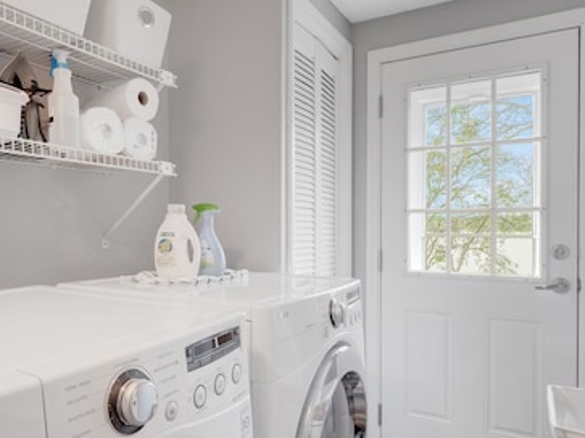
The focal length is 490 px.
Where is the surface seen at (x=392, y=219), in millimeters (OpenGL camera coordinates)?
(504, -7, -2682)

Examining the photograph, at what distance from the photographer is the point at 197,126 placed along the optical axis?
6.78 feet

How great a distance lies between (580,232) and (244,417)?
1960mm

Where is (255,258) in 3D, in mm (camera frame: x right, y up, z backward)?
(-155, -158, -1960)

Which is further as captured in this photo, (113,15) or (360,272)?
(360,272)

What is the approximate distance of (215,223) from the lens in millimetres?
2042

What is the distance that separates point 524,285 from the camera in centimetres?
243

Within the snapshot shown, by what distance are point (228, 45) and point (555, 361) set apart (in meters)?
1.99

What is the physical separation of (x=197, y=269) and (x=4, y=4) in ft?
2.89

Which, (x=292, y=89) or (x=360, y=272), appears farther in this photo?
(x=360, y=272)

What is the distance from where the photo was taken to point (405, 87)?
2670 mm

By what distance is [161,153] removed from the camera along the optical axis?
2.09m

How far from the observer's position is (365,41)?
2.79 m

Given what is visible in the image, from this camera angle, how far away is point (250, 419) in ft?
3.17

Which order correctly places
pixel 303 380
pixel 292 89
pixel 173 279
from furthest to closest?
pixel 292 89
pixel 173 279
pixel 303 380

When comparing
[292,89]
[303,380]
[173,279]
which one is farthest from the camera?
[292,89]

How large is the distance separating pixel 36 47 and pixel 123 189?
0.63 m

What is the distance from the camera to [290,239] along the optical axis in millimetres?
2007

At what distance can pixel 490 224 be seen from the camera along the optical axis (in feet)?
8.23

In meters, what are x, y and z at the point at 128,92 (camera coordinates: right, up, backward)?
(-0.52, 0.40, -1.50)

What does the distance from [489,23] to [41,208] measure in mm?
2207

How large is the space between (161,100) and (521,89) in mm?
1661
